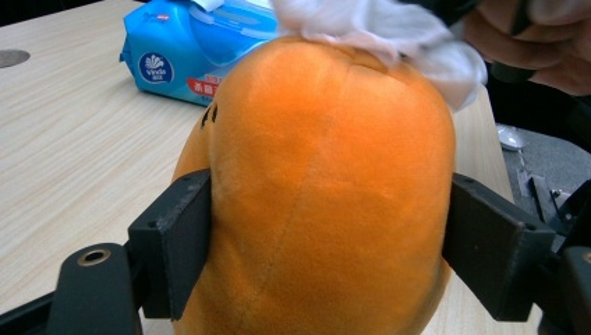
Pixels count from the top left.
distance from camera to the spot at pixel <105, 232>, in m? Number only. 0.182
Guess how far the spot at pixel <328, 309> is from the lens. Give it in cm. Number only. 6.6
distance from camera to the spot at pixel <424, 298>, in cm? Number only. 7.5
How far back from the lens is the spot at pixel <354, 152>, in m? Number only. 0.065
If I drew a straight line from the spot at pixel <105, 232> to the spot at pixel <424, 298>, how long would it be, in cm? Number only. 18.2
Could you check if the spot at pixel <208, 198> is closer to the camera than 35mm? Nope.
